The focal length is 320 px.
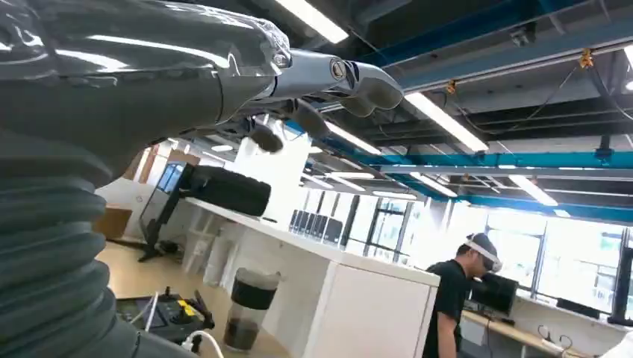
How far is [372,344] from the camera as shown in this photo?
0.41 m

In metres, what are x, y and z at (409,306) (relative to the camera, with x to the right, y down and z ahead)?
(0.124, 0.178, 0.448)

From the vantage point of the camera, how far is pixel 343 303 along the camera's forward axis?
0.39 metres

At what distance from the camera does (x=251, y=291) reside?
0.61 meters

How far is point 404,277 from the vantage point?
442 mm

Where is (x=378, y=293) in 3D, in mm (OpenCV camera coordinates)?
(75, 147, 417)

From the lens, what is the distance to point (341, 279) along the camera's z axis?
384 millimetres

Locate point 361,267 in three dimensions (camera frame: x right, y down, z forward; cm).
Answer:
(5.1, 10.8, 39.9)

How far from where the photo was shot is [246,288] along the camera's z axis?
61.4 cm

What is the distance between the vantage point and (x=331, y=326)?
375mm

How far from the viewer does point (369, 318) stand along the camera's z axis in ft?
1.34

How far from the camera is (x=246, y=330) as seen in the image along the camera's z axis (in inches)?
24.13
